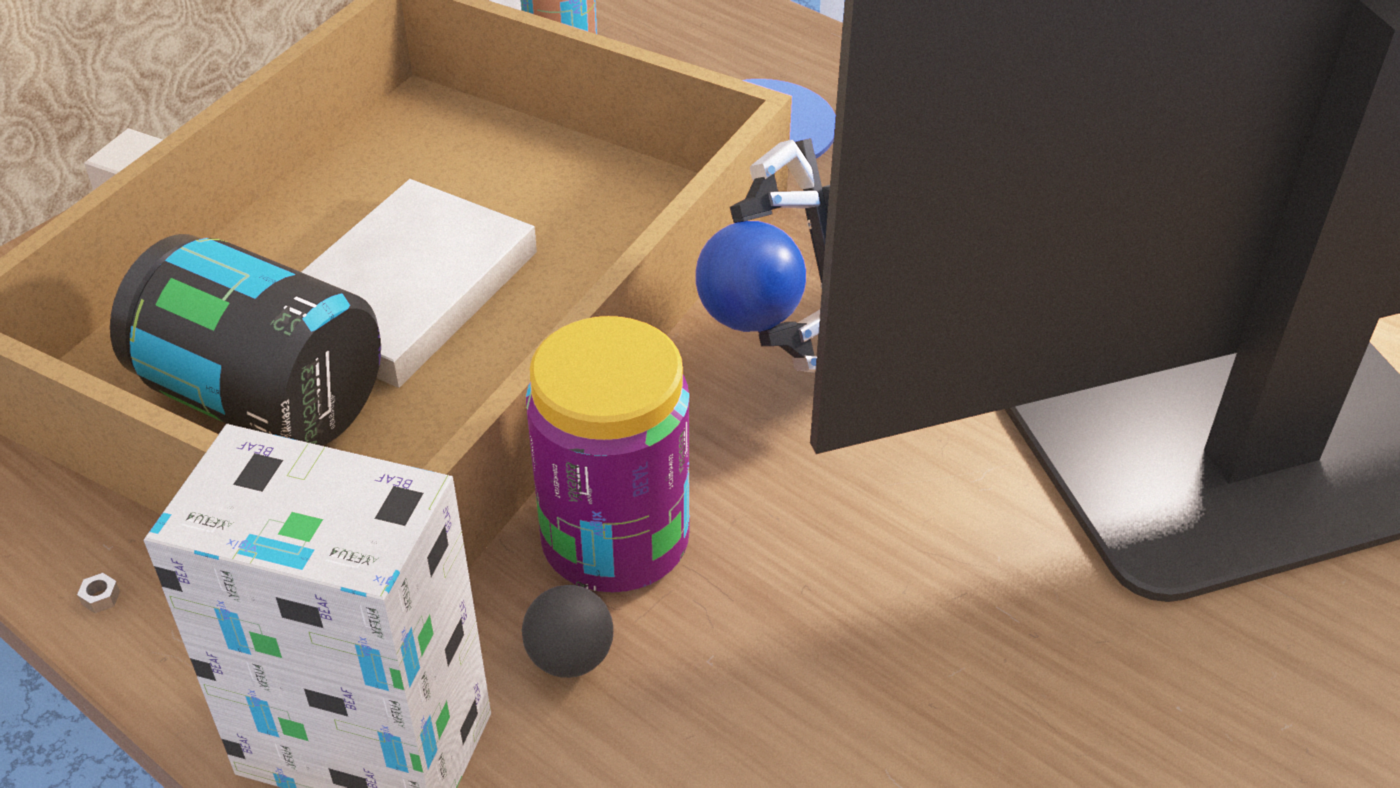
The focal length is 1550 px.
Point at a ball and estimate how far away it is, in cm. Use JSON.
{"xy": [567, 631], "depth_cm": 70.1}
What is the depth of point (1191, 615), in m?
0.757
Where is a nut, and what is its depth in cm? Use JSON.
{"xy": [97, 586], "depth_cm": 76.2}
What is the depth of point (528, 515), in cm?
80.1
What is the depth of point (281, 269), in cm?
80.6
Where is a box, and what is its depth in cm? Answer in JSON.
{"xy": [325, 614], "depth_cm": 57.5}
